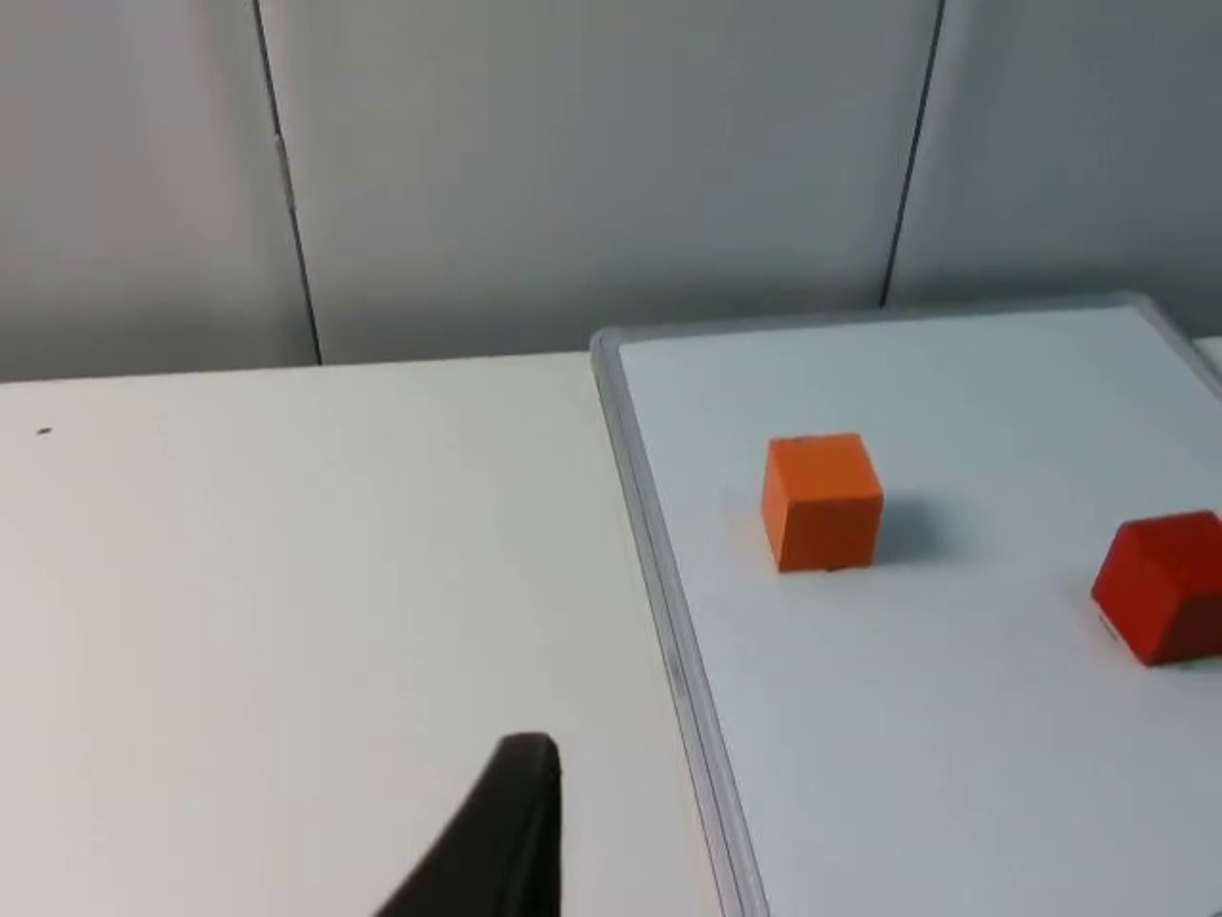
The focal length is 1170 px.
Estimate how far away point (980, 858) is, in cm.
48.9
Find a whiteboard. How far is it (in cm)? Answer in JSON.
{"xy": [923, 730], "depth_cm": 53.7}
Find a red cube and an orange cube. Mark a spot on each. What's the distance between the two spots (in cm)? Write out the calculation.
Red cube: pixel (1156, 591), depth ~ 55.0 cm
Orange cube: pixel (821, 482), depth ~ 58.1 cm
Gap in the image plane ~ 15.7 cm
Depth gap = 58.1 - 55.0 = 3.1 cm
Straight-line distance = sqrt(gap in the image plane**2 + depth gap**2) = sqrt(15.7**2 + 3.1**2) = 16.0 cm
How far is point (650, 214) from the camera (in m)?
0.77
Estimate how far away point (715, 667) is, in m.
0.56
